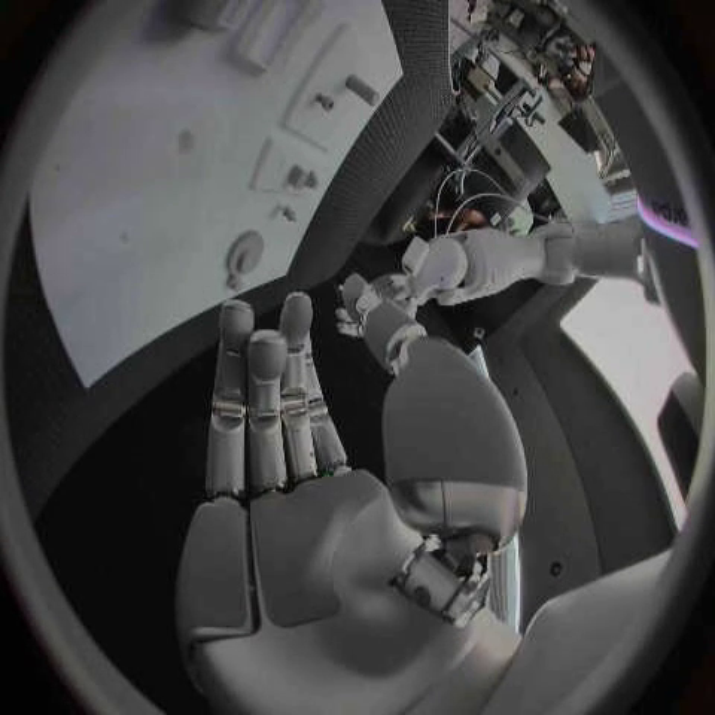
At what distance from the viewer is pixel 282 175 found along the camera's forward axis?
20.2 centimetres

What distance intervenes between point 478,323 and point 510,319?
0.526 m

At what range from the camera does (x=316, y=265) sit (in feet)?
1.835

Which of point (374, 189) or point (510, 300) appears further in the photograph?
point (510, 300)

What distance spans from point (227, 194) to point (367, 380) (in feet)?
2.810

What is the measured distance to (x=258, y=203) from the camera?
0.678ft

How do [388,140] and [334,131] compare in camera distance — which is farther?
[388,140]

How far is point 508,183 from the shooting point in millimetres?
760

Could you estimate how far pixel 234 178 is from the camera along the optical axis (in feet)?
0.495

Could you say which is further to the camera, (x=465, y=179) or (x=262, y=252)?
(x=465, y=179)

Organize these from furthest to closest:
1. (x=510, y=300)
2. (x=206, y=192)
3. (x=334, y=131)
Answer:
(x=510, y=300), (x=334, y=131), (x=206, y=192)

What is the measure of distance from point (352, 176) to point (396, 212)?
1.105 metres

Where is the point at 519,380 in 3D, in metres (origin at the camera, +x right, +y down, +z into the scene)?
(2.009, 0.235, 1.900)

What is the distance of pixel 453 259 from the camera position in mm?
307

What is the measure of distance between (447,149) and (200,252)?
1.234 metres

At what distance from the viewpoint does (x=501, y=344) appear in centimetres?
249.5

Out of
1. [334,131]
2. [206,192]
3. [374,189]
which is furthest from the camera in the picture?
[374,189]

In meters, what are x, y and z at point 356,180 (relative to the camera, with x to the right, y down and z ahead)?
(0.010, -0.305, 0.370)

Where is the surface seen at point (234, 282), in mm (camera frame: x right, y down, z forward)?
(-173, -88, 258)

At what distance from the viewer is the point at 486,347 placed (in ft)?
9.144

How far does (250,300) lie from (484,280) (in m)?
0.454

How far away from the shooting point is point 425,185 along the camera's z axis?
1.115 metres

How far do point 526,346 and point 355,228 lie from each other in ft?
8.782
